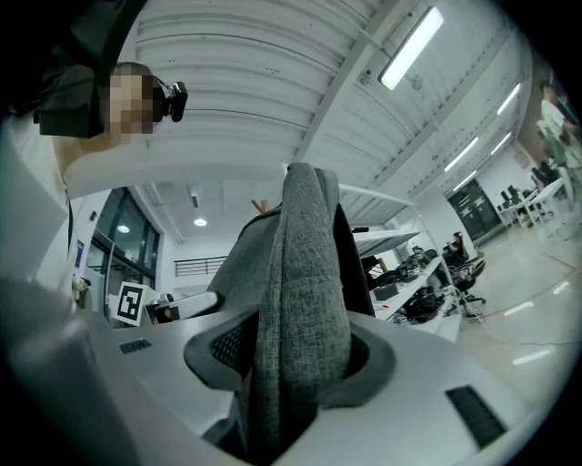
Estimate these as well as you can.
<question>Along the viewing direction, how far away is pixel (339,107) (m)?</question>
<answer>Approximately 1.06 m.</answer>
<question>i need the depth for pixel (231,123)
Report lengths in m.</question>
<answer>1.05 m from the camera.</answer>
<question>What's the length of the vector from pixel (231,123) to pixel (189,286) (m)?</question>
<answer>They're about 3.70 m apart.</answer>
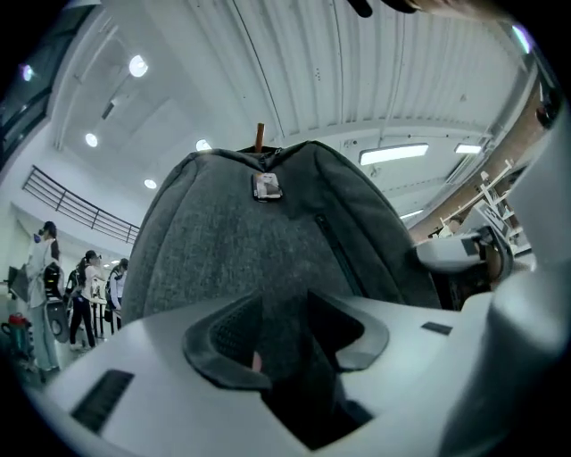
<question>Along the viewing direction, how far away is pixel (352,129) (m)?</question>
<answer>Approximately 1.11 m.</answer>
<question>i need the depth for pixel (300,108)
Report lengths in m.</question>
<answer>1.00 m from the camera.</answer>
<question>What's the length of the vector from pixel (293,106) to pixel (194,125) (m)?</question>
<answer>They're about 0.93 m apart.</answer>
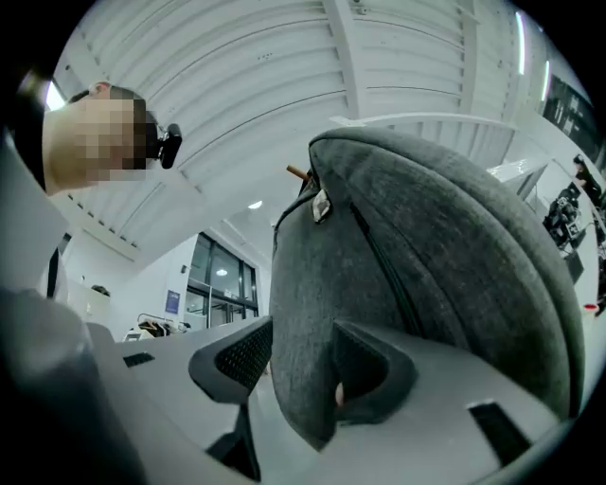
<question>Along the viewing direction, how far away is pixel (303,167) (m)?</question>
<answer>Approximately 1.38 m.</answer>
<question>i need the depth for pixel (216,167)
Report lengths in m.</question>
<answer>1.15 m from the camera.</answer>
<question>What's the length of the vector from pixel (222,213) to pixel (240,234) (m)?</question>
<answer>They're about 1.82 m apart.</answer>
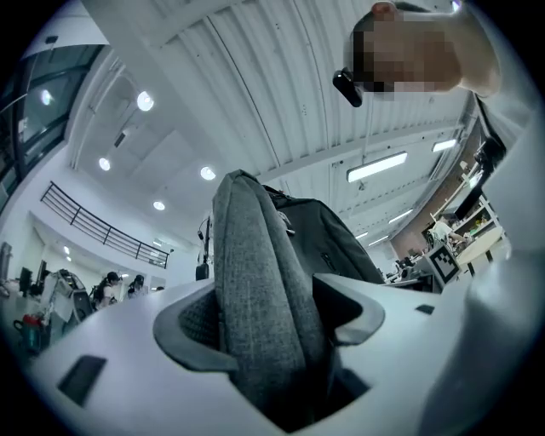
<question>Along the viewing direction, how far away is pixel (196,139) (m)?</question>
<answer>Approximately 1.05 m.</answer>
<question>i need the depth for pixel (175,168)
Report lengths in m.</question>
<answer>1.23 m from the camera.</answer>
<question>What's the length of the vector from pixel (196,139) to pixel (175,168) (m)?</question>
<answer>They're about 0.45 m apart.</answer>
